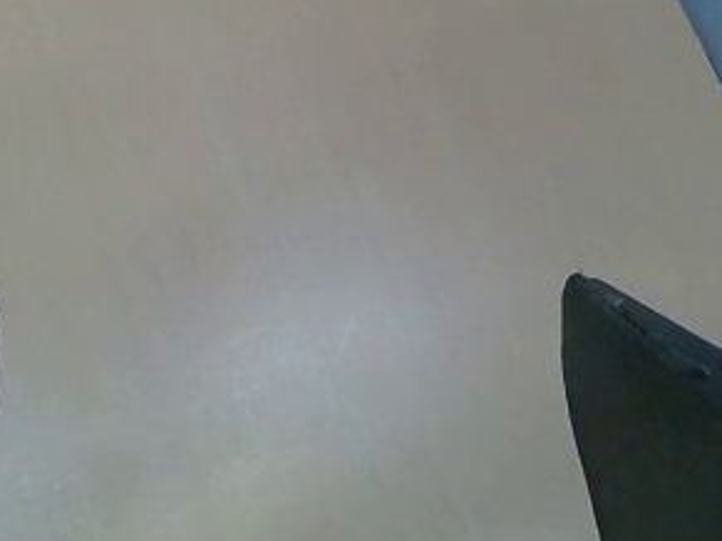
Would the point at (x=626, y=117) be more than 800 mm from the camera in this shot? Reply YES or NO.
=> NO
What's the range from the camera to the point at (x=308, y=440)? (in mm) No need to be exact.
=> 334 mm
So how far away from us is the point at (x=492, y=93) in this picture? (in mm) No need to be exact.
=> 372 mm
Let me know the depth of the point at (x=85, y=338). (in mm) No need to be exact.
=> 332 mm
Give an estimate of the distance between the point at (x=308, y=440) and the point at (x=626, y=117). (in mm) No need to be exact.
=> 170 mm
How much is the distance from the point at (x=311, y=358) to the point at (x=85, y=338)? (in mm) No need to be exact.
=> 77 mm
